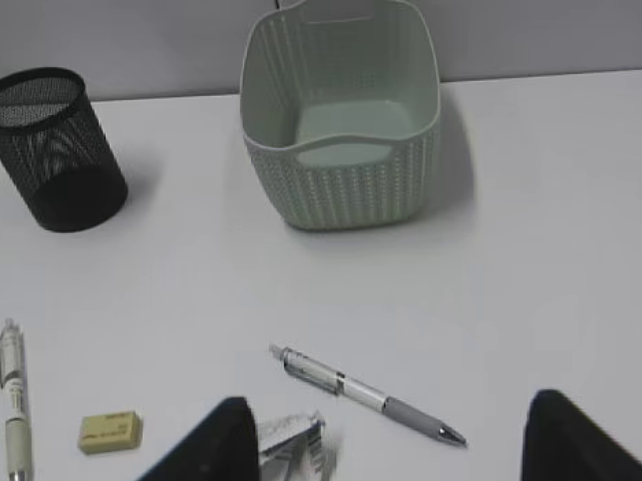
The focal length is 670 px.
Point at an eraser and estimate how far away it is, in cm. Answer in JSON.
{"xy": [111, 432], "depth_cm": 41.3}
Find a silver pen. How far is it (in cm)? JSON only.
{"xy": [301, 366], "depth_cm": 44.0}
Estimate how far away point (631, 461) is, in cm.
9.3
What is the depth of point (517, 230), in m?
0.52
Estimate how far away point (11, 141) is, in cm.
49.0
